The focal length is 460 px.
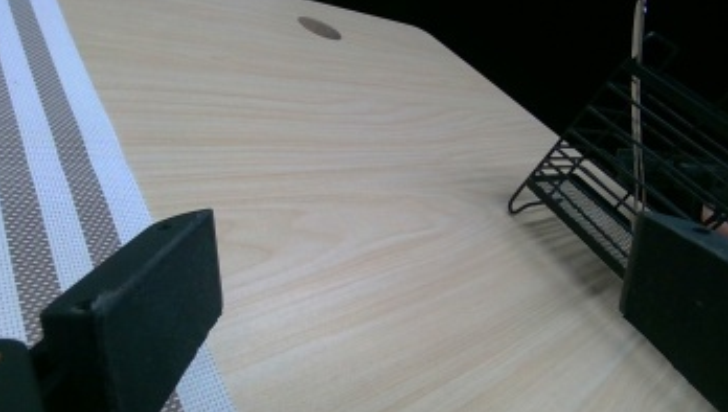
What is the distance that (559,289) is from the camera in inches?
11.36

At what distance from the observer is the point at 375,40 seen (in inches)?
21.15

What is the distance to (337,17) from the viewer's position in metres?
0.55

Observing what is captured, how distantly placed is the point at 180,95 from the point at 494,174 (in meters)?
0.25

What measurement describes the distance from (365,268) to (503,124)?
0.33m

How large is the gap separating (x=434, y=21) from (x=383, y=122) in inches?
58.79

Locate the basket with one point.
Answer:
(628, 172)

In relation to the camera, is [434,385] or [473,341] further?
[473,341]

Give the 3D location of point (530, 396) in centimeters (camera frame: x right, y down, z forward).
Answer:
(7.8, 8.9, 21.0)

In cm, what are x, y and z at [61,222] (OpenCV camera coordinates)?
(-11.6, 0.6, 17.7)

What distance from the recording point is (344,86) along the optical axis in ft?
1.29

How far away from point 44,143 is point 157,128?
0.05 meters

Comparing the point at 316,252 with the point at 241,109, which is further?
the point at 241,109

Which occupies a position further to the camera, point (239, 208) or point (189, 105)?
point (189, 105)

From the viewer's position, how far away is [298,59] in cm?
39.7

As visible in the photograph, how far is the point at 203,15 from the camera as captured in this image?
0.38 metres

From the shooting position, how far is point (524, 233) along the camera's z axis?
1.076ft

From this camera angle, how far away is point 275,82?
345mm
